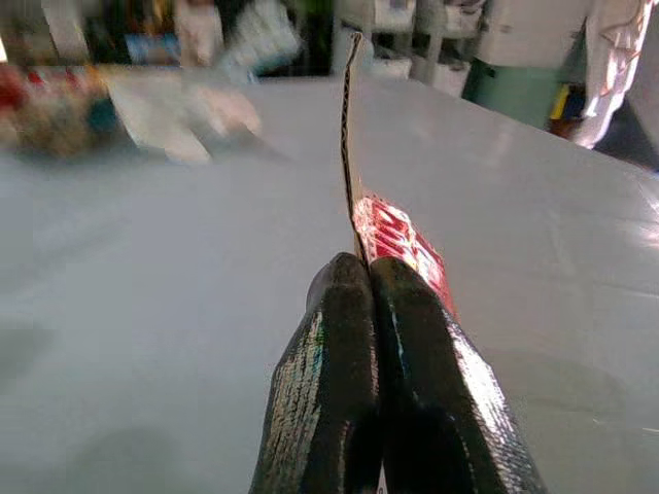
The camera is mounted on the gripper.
The z-distance from the camera to point (x=25, y=300) is 22.2 centimeters.
The estimated depth of point (x=385, y=323) from the camera is 6.9 centimeters.
The camera sees point (x=560, y=410) at a depth of 20.3 centimeters.
The distance of point (x=185, y=343) from point (x=106, y=179) is about 19.3 centimeters.
Point (x=185, y=343) and point (x=106, y=179) differ in depth, and the closer of them is point (x=185, y=343).
